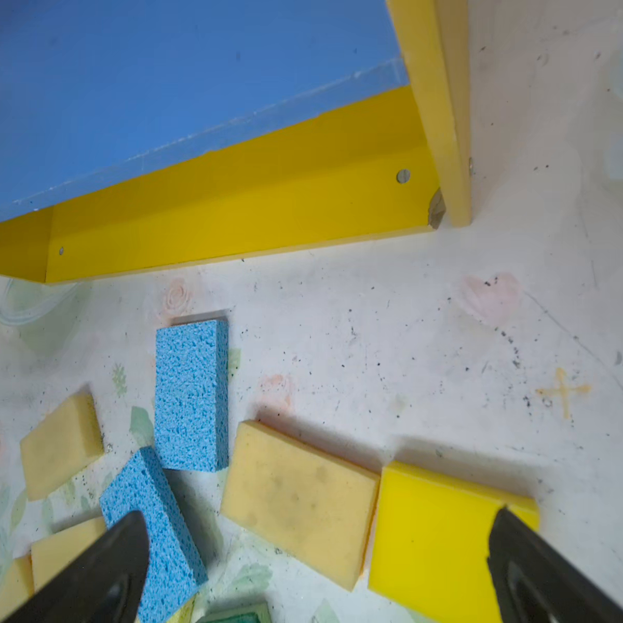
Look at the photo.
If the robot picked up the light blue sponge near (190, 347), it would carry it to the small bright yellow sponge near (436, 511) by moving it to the right in the frame.
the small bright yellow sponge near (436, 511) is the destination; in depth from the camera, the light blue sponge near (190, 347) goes closer
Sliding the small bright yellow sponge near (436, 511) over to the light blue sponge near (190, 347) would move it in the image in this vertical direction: up.
